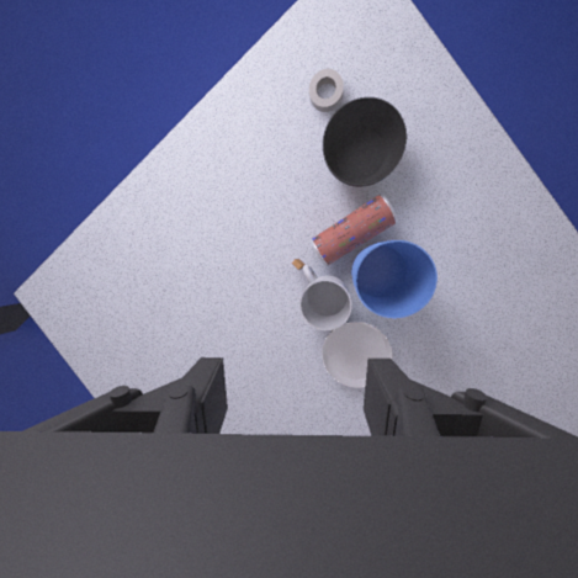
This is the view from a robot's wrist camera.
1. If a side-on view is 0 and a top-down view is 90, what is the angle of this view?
78°
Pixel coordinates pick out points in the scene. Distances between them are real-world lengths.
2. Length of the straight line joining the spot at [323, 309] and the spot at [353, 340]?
0.078 metres
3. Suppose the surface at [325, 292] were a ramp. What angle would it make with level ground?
0°
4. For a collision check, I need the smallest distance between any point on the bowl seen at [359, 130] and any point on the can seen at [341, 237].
0.018 metres
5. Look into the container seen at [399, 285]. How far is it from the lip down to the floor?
0.138 metres
